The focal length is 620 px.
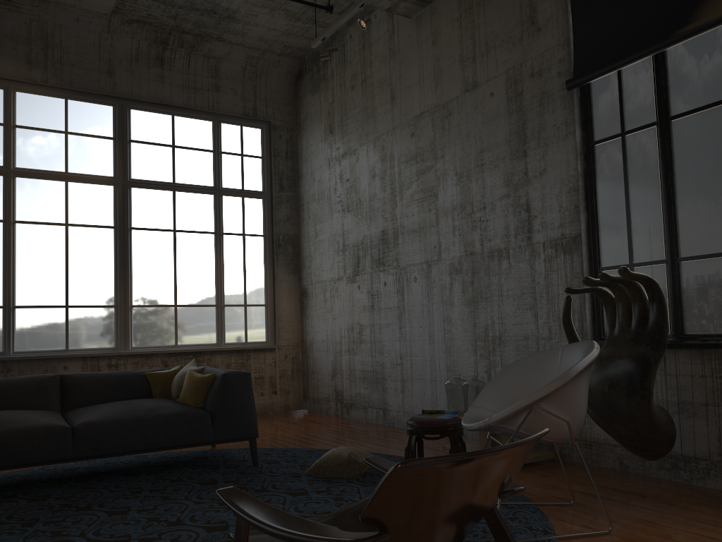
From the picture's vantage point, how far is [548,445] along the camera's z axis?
539 centimetres

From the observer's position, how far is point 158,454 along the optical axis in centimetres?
612

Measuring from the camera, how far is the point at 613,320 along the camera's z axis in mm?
4409

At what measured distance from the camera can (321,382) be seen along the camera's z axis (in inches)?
350

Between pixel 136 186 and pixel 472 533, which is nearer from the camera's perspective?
pixel 472 533

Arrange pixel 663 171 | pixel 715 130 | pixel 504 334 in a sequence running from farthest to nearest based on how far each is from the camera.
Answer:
1. pixel 504 334
2. pixel 663 171
3. pixel 715 130

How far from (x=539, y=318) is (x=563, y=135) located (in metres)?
1.58

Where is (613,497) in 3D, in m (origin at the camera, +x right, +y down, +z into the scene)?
(1.65, 1.34, 4.07)

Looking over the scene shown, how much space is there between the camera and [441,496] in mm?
1788

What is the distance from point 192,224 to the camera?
8762mm

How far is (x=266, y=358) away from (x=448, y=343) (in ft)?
11.5

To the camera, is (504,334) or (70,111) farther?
(70,111)

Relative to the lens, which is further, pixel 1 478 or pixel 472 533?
pixel 1 478

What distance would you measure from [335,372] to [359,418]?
806mm

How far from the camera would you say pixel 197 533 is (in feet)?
11.8

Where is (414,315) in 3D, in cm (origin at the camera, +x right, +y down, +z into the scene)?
(61, 27, 703)

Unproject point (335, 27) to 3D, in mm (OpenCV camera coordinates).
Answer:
(-261, -2743, 6515)

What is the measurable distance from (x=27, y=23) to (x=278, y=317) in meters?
4.94

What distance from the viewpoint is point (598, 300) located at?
200 inches

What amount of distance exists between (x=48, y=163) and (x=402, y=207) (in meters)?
4.50

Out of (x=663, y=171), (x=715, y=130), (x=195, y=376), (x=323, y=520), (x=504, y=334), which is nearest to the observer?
(x=323, y=520)

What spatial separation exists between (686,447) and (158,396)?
435 centimetres

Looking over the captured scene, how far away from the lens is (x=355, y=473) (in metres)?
4.83
